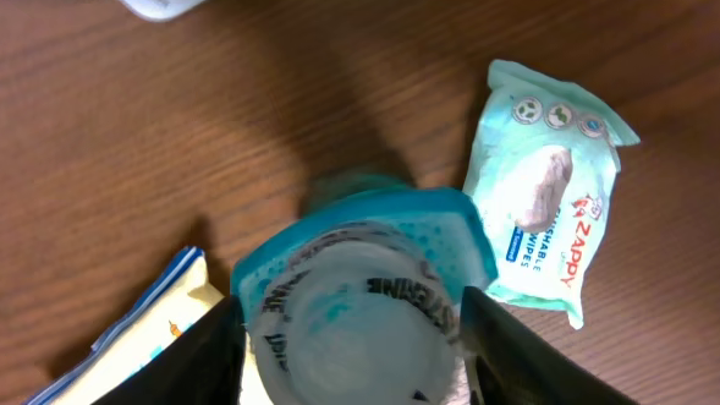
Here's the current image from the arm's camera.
Query: As the gripper's camera sees it, which way, up or down, to aim at the teal packet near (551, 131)? Tell me briefly.
Result: Move the hand up.
Query: Along the approach axis only, how far from the fingertips to the teal packet? Tell me briefly.
Result: 0.114 m from the fingertips.
Query: How far sideways must you move the gripper to be aligned with the teal packet? Tell me briefly.
Result: 0.101 m to the right, roughly.
